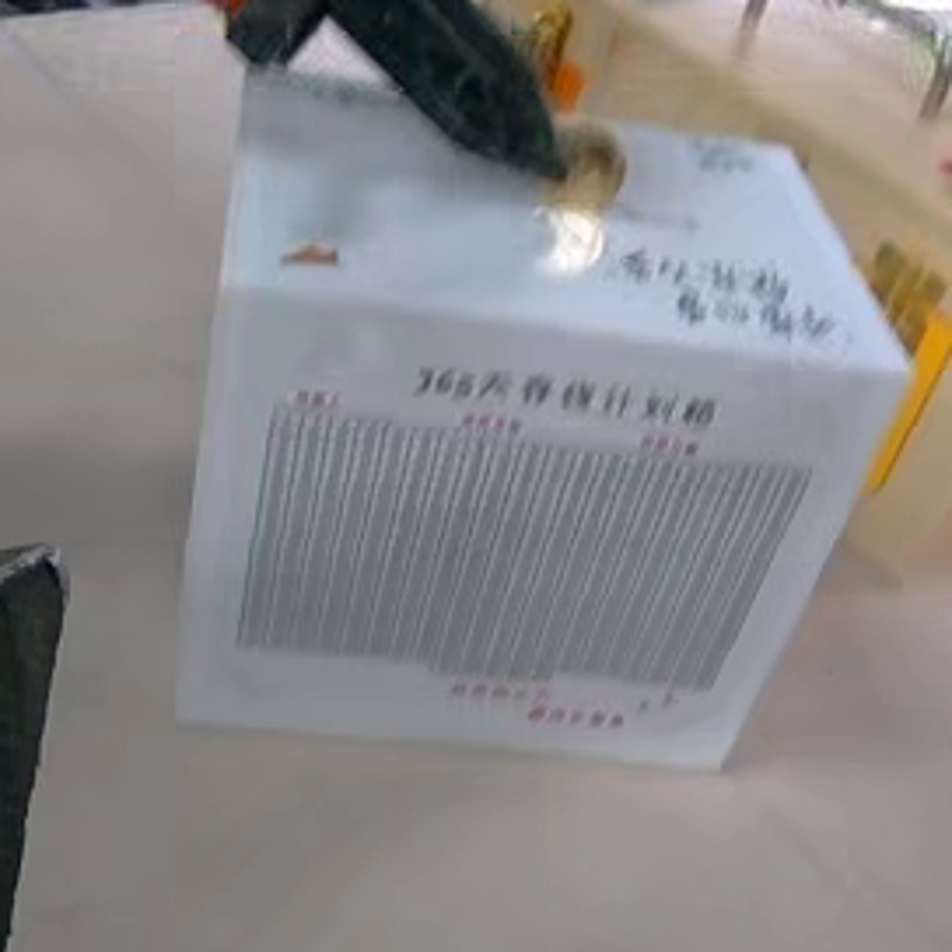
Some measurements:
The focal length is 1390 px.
how wide the white box located at <533, 456> is, in millimetres? 154
How far from the camera would you say the white box located at <533, 456> is, in millimetres? 320
